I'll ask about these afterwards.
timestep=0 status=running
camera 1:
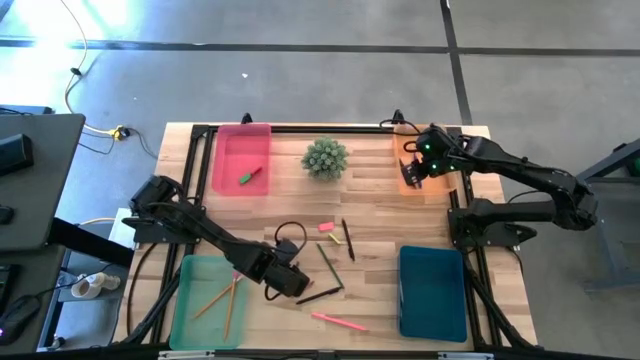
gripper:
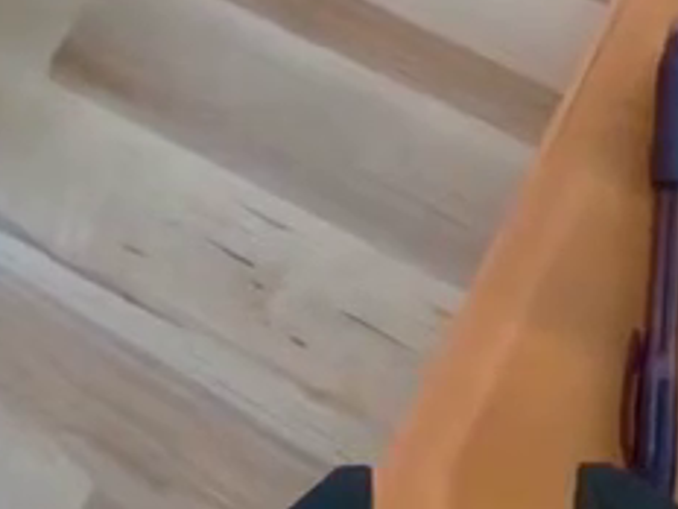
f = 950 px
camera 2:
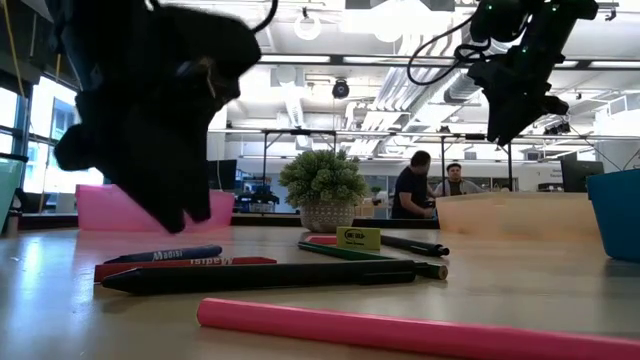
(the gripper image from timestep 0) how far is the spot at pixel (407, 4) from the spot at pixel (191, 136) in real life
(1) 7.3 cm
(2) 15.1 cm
(1) 7.3 cm
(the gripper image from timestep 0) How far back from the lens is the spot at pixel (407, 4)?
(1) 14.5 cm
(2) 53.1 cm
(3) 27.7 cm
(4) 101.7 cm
(3) 27.7 cm
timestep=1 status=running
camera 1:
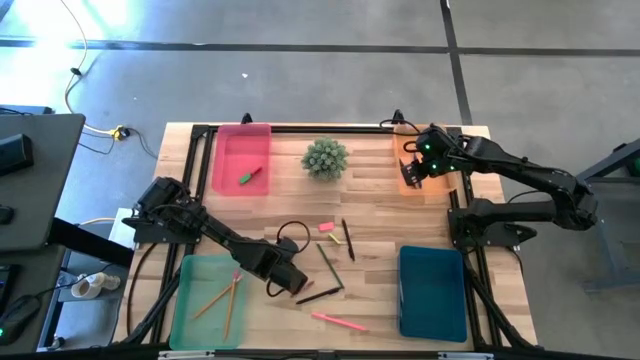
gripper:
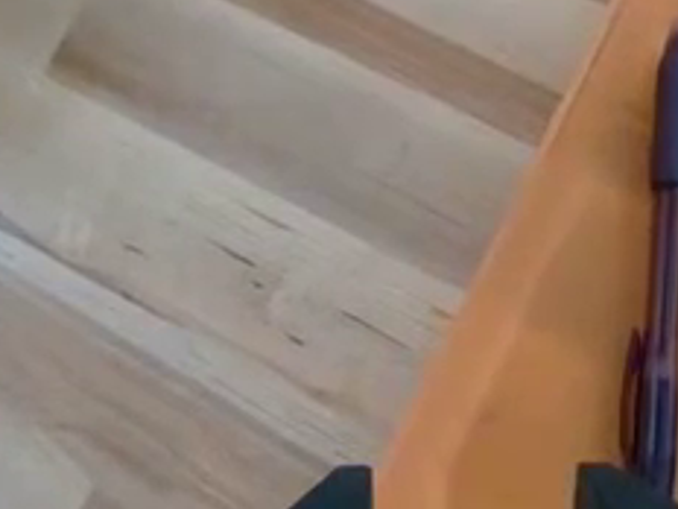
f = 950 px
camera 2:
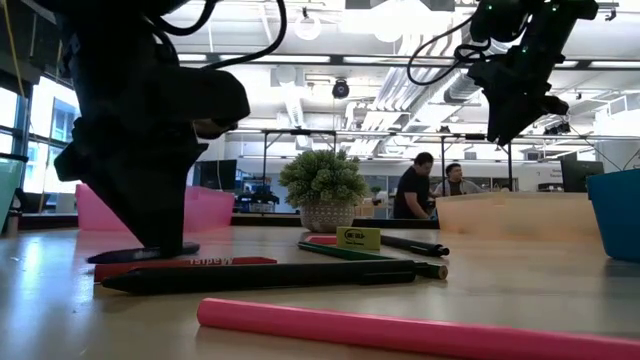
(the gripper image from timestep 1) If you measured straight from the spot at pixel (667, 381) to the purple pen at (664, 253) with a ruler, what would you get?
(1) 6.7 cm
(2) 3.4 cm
(2) 3.4 cm
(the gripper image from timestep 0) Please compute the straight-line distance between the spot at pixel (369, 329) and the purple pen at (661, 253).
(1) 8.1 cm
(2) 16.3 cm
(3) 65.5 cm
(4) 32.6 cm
(1) 8.1 cm
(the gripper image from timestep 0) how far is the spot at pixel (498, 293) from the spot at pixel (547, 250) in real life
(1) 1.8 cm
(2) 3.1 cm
(1) 1.8 cm
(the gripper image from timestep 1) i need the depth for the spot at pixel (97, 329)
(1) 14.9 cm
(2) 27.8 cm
(2) 27.8 cm
